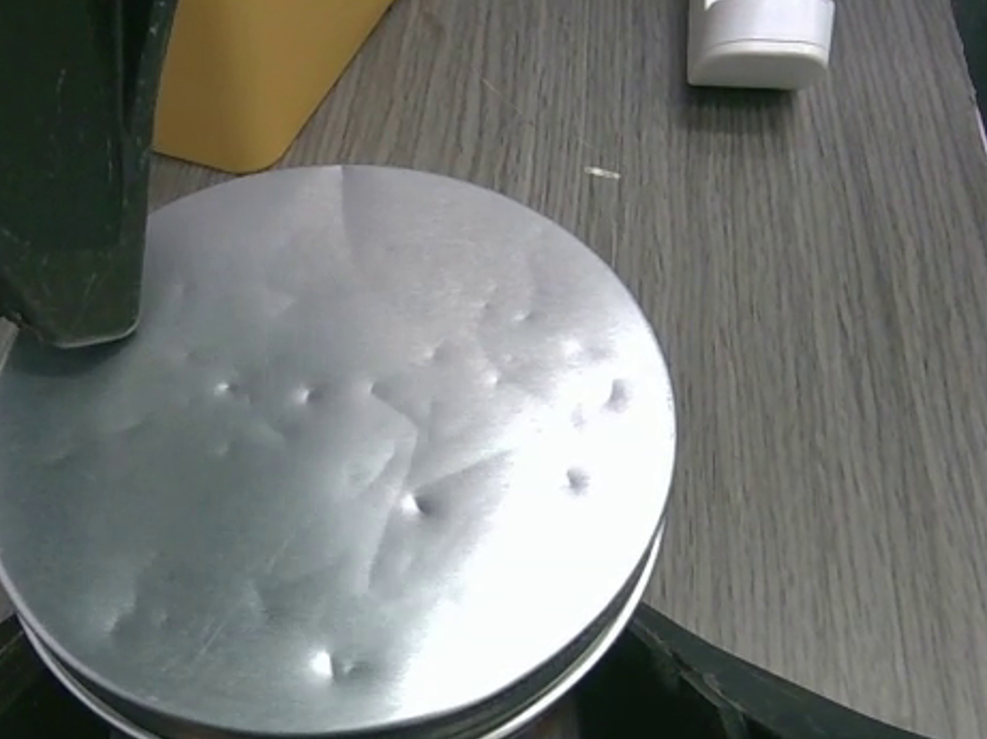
(1) Fingertips to the lid seen at [347, 500], what's the distance? Measure in mm. Answer in JSON.
Solution: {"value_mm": 61}
(2) How far forward is the small yellow box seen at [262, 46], measured from the fingertips along where the gripper points? Measure in mm. Answer in JSON.
Solution: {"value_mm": 124}
(3) Looking at the image, is the small yellow box situated on the gripper's left or right? Answer in JSON.
Solution: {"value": "left"}
